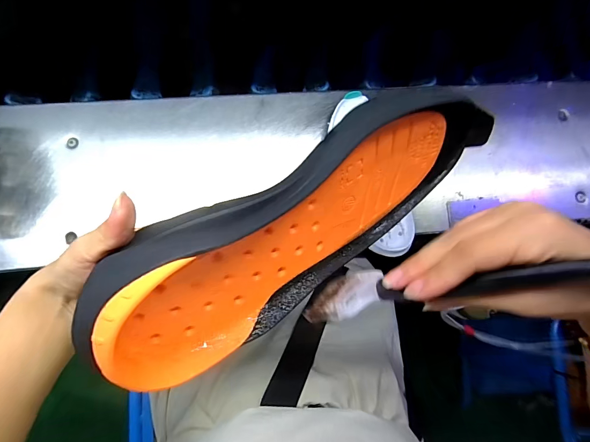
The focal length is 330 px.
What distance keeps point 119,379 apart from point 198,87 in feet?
1.560

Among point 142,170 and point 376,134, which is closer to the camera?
point 376,134

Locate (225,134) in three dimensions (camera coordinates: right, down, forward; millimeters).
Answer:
(-103, -128, 498)

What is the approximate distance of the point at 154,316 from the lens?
0.670 ft

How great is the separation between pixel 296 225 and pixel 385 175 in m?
0.091

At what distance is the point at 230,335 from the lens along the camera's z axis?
0.780 feet

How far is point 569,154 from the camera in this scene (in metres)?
0.535

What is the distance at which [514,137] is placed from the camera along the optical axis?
1.737 feet

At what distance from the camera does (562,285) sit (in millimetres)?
165

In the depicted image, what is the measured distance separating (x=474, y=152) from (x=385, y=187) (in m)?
0.329

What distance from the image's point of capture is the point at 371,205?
286 mm

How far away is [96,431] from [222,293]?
4.014ft

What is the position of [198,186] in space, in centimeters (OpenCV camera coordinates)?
(-14.3, -5.0, 49.4)

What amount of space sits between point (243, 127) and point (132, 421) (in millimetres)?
479

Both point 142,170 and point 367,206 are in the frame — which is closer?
point 367,206

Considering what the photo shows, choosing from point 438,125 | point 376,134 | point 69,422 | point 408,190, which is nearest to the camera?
point 376,134

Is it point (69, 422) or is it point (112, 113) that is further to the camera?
point (69, 422)

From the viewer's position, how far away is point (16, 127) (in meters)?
0.479

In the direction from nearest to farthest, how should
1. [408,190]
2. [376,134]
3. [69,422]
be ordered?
[376,134]
[408,190]
[69,422]

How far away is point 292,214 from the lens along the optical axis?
0.229 meters

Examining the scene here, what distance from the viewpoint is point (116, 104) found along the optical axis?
48.6 centimetres

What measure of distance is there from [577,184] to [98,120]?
73.3 centimetres

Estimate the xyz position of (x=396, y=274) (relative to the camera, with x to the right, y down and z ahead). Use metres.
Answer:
(0.062, 0.033, 0.204)
